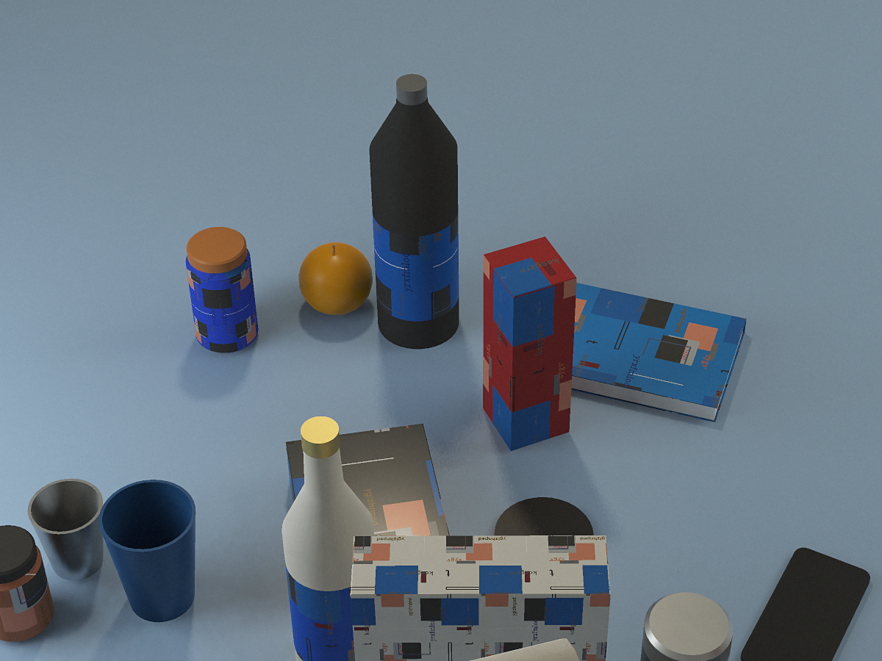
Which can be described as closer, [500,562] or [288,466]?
[500,562]

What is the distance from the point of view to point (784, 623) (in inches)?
64.69

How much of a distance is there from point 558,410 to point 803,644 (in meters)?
0.342

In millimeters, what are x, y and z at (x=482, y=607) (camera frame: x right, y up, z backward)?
(30, -199, -1304)

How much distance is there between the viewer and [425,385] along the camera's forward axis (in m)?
1.889

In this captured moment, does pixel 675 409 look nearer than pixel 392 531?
No

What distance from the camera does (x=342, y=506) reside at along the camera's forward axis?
146.2 centimetres

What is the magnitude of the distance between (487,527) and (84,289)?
0.566m

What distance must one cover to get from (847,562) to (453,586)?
552 millimetres

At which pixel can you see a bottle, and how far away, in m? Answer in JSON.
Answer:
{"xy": [415, 221], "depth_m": 1.814}

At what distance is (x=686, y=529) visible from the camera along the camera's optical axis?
173.9 centimetres

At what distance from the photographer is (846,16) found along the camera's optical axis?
2.397 meters

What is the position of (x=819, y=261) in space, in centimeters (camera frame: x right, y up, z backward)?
(42.2, 7.7, -202.8)

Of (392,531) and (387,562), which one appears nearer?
(387,562)

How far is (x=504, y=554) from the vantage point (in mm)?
1322

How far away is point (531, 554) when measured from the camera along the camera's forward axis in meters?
1.322

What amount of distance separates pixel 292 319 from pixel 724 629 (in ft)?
2.161

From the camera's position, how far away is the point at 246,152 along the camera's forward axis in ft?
7.196
